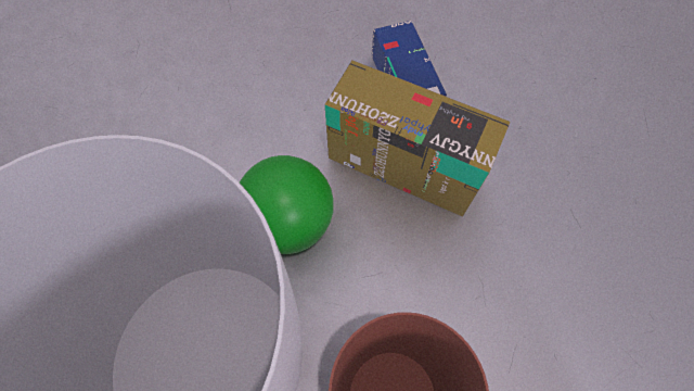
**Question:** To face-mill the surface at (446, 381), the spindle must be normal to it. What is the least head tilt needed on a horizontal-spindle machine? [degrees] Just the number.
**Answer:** 8

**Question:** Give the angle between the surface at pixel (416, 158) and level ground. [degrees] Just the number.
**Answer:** 90

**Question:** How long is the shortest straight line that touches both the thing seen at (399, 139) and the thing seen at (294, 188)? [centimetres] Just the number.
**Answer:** 2.3

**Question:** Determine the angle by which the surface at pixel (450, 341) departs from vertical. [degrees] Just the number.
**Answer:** 3

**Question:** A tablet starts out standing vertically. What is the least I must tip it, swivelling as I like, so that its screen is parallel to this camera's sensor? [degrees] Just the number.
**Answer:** 66

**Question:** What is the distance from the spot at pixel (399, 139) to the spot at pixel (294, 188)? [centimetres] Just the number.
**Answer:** 6.2

